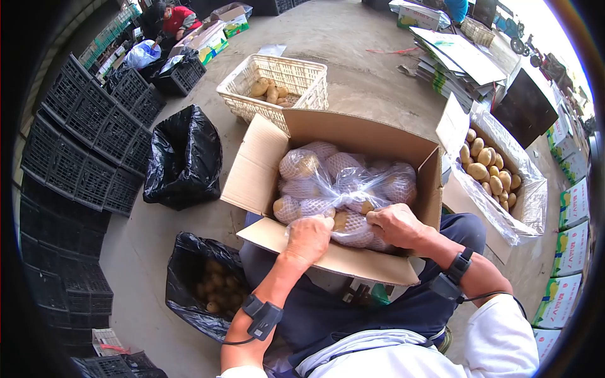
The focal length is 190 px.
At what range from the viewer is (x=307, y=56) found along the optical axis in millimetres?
1179

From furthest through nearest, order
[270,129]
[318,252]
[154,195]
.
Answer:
[154,195] > [270,129] > [318,252]

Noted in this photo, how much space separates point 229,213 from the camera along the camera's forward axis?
90.8 cm

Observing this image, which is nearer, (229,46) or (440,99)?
(440,99)

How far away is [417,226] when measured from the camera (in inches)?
12.99

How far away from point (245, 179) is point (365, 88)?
3.083ft

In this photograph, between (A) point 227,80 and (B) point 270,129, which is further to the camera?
(A) point 227,80

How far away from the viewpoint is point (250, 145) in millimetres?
509

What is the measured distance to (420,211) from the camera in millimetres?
452

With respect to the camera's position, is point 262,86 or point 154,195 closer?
point 154,195

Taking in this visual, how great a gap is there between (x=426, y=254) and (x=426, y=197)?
18.9cm

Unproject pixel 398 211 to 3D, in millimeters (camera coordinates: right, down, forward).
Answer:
(187, 58, 360)

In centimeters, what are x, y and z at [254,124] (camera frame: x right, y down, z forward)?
(-14.7, -16.7, 52.6)

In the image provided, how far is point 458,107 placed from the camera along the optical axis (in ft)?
1.715

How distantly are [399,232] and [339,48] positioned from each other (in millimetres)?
1362

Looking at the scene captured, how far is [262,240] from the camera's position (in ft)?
1.345

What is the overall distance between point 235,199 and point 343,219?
277mm

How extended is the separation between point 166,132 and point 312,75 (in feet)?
2.781

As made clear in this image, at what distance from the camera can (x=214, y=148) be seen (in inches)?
37.01

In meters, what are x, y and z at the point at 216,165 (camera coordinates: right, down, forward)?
(-0.472, -0.088, 0.941)

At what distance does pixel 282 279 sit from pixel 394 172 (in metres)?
0.383

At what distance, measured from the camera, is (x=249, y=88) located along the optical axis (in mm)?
1021

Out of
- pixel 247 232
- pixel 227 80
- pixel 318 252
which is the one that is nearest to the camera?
pixel 318 252
